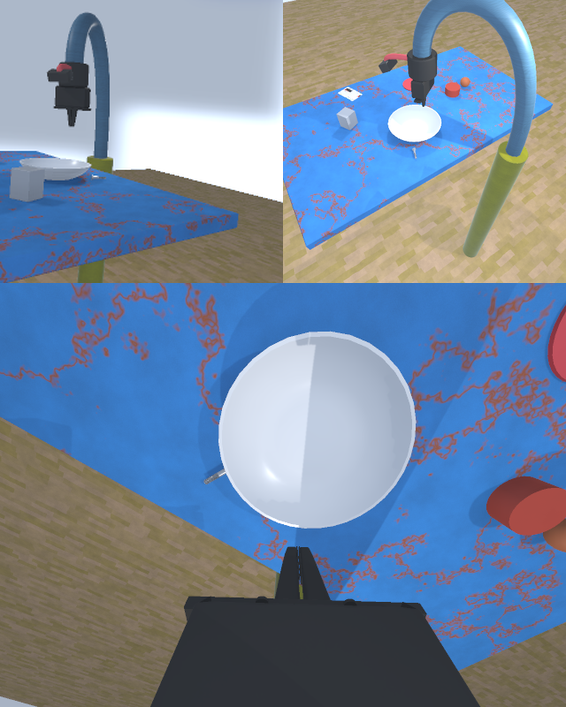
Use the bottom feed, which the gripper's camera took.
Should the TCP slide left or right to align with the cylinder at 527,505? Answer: Right.
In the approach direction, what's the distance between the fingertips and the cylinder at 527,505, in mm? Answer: ~95 millimeters.
